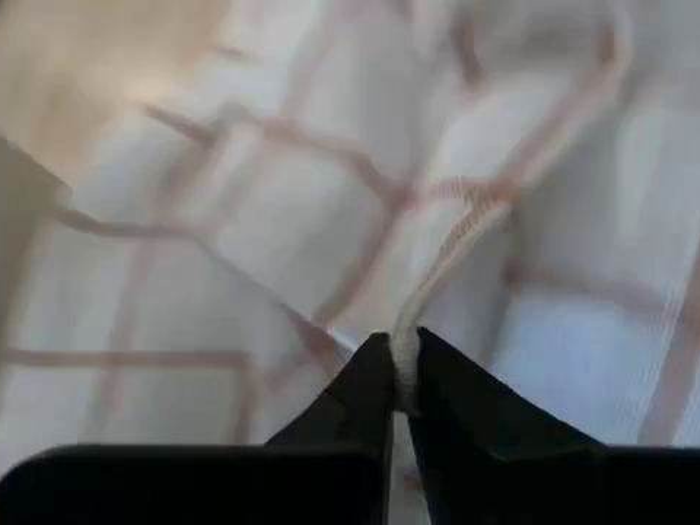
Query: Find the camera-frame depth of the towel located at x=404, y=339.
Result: Around 9.8 centimeters.
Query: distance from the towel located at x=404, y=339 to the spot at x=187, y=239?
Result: Around 11.5 centimeters.
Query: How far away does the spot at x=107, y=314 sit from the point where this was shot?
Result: Around 18.1 centimeters.
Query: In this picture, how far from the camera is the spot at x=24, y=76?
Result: Around 29.8 centimeters.
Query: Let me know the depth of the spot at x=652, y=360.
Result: Around 11.3 centimeters.
